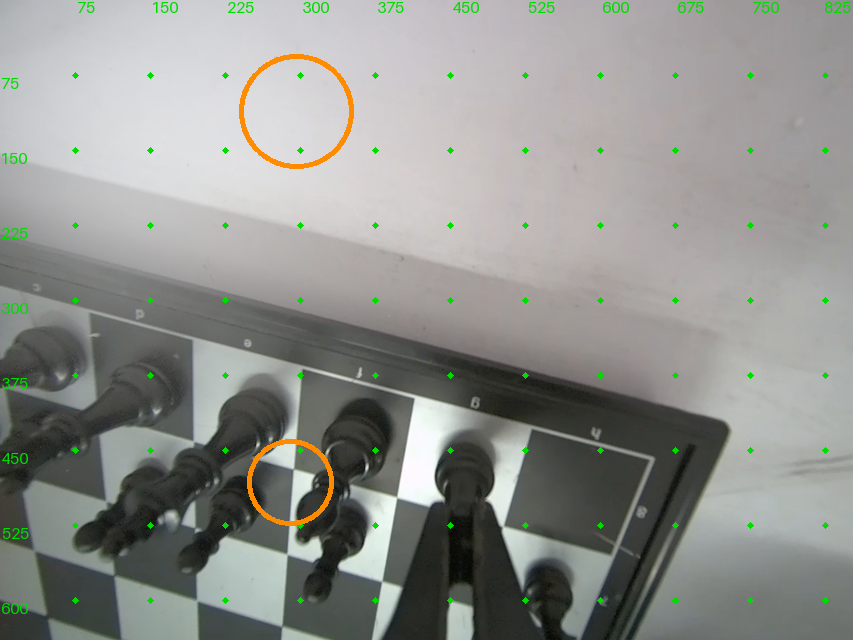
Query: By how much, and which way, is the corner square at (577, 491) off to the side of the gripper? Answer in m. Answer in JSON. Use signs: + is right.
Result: {"right_m": 0.038}
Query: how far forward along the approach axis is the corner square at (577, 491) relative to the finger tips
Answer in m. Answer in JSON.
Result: {"estimate_m": 0.016}
